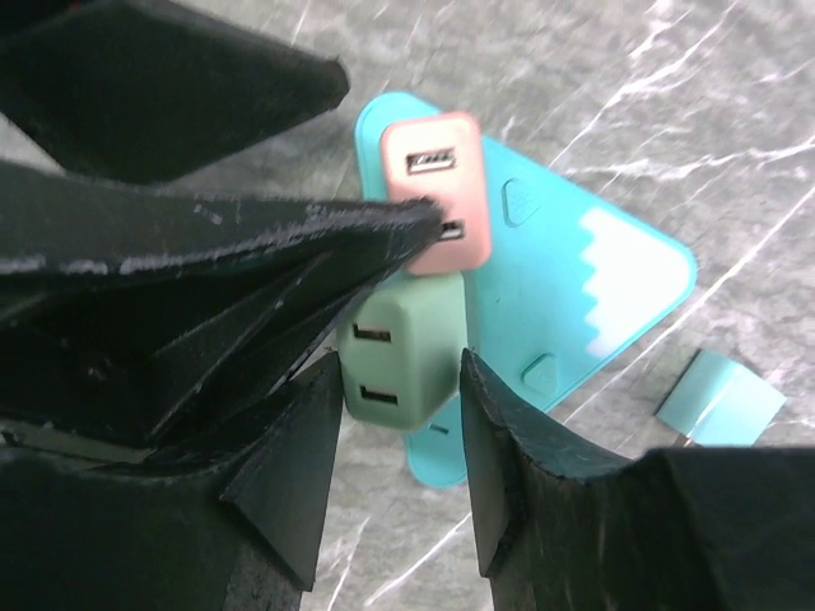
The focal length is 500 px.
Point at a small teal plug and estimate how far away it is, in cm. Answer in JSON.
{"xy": [720, 396], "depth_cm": 23.0}
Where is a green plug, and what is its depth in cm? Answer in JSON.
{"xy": [397, 346], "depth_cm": 12.9}
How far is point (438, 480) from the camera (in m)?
0.215
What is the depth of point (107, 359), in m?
0.090
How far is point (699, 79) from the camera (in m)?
0.220
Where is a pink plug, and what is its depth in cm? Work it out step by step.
Pixel: (433, 191)
Opposite edges: (426, 117), (451, 271)
Span in the image = sqrt((451 - 426)**2 + (271 - 117)**2) = 156 px
Real span ~ 4.0 cm
Depth = focal length * real span / span in the image = 500 * 4.0 / 156 = 12.8 cm
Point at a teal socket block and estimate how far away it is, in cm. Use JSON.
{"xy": [578, 262], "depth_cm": 18.2}
